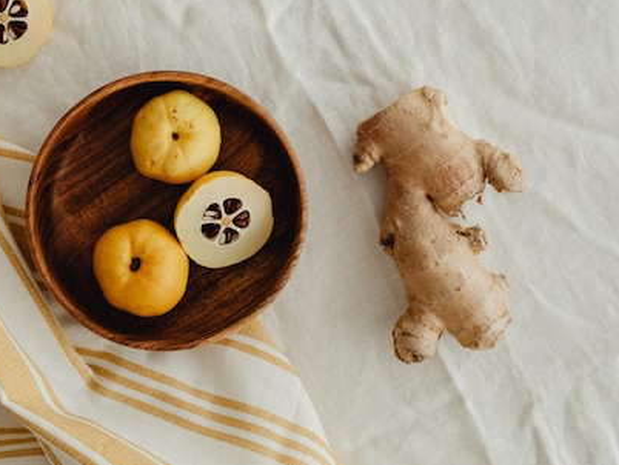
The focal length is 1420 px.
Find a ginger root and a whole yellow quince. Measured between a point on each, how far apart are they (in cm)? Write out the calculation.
Ginger root: at (431, 225), depth ≈ 70.8 cm
Whole yellow quince: at (140, 268), depth ≈ 69.1 cm
Gap across the image ≈ 14.6 cm
Depth gap = 70.8 - 69.1 = 1.7 cm
Total distance = √(gap across the image² + depth gap²) = √(14.6² + 1.7²) = 14.7 cm
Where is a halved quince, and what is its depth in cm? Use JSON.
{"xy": [224, 219], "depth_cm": 70.3}
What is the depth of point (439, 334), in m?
0.718
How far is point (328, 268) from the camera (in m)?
0.734
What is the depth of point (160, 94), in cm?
72.5
